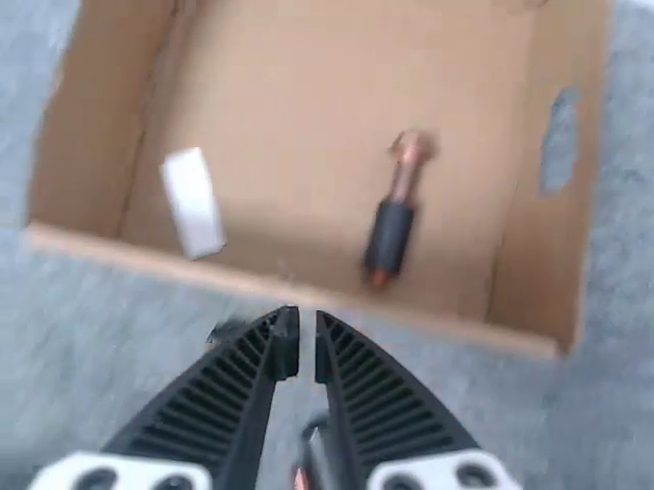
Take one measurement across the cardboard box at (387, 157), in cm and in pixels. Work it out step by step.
Real size ≈ 19.9 cm
Endpoints: (43, 122), (593, 178)
Size in pixels = sqrt((593 - 43)^2 + (178 - 122)^2) = 553 px
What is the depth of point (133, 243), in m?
0.220
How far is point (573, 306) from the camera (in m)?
0.161
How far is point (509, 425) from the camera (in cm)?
21.9
